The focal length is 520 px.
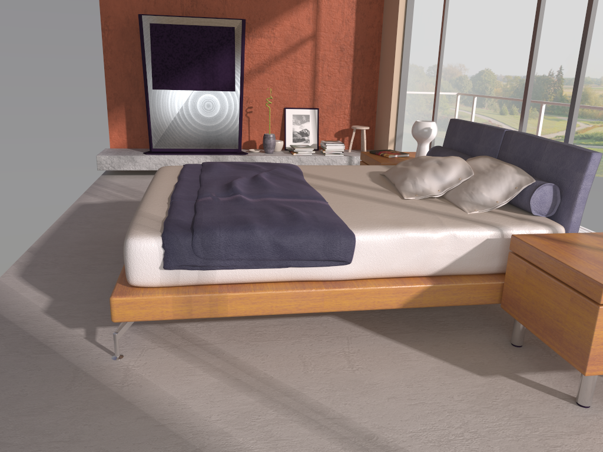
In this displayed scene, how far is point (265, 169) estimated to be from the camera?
3793 millimetres

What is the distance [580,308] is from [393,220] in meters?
0.95

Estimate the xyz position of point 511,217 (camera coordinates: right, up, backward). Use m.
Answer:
(1.13, 0.05, -2.80)

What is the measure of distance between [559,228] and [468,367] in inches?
35.4

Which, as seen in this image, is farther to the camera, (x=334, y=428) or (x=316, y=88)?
(x=316, y=88)

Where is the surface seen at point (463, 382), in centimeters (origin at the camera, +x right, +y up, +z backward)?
(71, -69, -229)

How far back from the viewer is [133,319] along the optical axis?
2356 mm

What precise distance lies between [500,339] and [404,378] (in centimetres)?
68

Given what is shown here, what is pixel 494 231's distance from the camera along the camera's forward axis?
2.62 m

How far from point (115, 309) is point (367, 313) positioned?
1344mm

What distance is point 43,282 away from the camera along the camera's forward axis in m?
3.21

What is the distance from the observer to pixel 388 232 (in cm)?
253

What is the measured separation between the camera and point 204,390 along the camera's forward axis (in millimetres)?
2181

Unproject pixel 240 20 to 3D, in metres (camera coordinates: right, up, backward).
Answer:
(-0.71, 2.41, -6.11)

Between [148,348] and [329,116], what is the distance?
508cm

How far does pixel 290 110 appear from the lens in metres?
6.87

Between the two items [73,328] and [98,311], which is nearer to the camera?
[73,328]

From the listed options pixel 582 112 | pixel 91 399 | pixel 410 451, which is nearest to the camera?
pixel 410 451

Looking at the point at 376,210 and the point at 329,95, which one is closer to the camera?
the point at 376,210

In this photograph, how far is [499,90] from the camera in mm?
21476

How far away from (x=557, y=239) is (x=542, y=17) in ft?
6.83

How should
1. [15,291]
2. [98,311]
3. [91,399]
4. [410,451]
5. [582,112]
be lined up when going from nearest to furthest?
[410,451] → [91,399] → [98,311] → [15,291] → [582,112]

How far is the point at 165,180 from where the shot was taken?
136 inches
